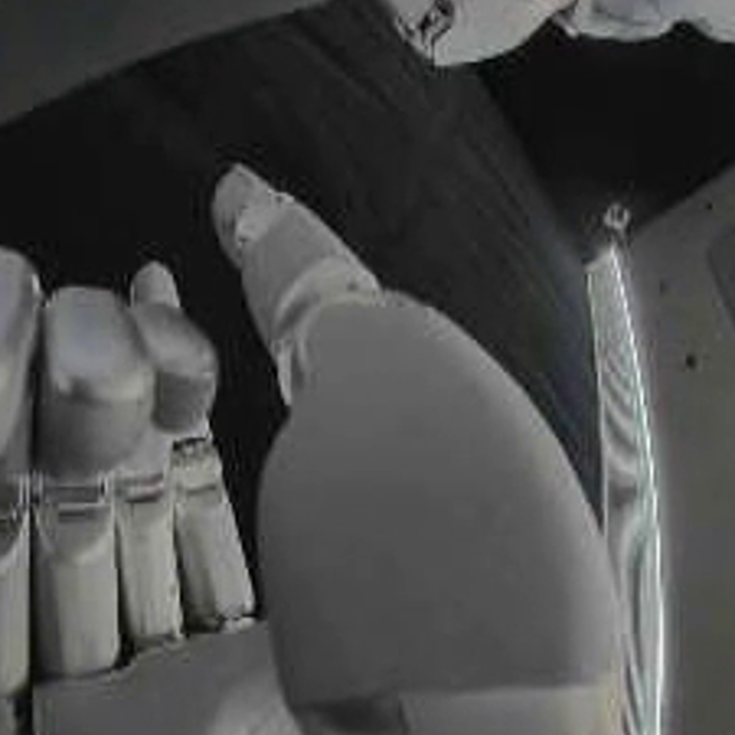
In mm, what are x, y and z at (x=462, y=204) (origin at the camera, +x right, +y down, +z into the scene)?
(362, -474, 1587)

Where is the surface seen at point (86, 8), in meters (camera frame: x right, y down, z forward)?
(-0.183, -0.208, 0.222)

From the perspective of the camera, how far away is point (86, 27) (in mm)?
237

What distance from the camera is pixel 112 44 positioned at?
0.918 ft

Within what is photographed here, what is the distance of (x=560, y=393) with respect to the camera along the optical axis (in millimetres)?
1718

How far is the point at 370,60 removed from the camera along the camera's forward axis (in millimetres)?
1478

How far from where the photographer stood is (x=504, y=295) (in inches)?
62.70

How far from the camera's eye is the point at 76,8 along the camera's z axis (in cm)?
21.3

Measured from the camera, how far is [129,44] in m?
0.30

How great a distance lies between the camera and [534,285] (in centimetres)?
187.2

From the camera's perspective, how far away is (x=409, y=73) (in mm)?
1670
